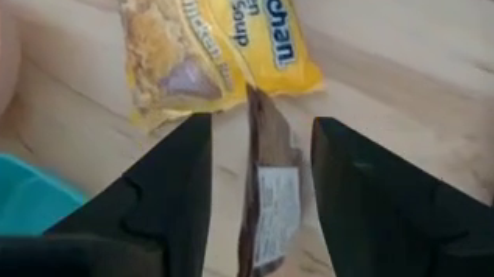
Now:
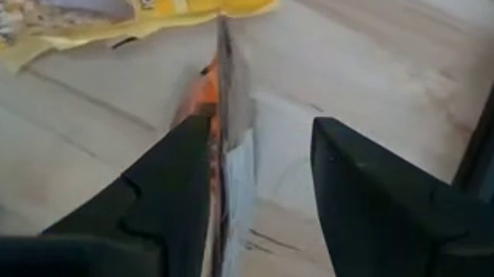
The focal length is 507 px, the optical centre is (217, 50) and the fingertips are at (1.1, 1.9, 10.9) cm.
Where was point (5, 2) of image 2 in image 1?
[141, 87]
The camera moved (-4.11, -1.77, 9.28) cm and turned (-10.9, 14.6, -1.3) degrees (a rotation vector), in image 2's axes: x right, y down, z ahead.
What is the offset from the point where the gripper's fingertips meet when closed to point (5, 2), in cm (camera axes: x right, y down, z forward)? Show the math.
Same point in image 1: (141, 87)
Lens distortion: small, but there's too little parallax to triangulate reliably
Estimated depth ≈ 18.8 cm
Right of the camera = (x - centre x) × depth / focal length = (5 - 217) × 18.8 / 507 = -7.9 cm
Down from the camera = (y - centre y) × depth / focal length = (2 - 50) × 18.8 / 507 = -1.8 cm
From the fingertips = (right, down, depth) - fingertips = (-7.9, -1.8, 18.8) - (1.1, 1.9, 10.9) = (-9.0, -3.7, 7.9) cm
Would the fingertips close on that exact spot? no
